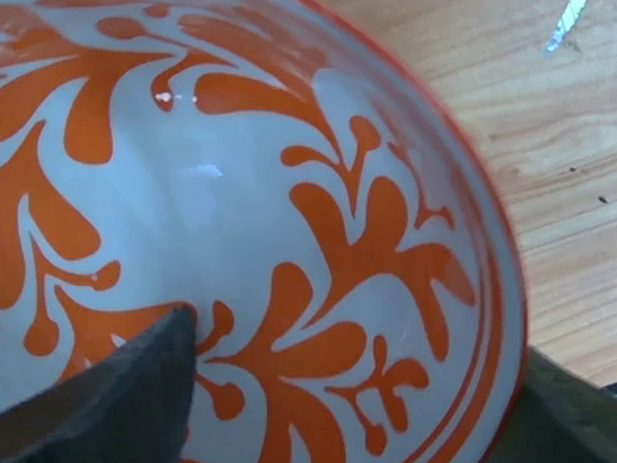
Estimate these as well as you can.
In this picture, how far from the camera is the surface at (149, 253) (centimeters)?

14.8 centimeters, roughly.

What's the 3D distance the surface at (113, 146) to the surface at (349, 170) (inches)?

Close to 1.8 inches.

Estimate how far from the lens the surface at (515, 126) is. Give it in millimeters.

Around 149 millimeters.

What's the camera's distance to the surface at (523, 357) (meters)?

I'd say 0.101 meters.

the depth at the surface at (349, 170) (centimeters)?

The depth is 12.9 centimeters.

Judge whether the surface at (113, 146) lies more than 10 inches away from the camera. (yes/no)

no

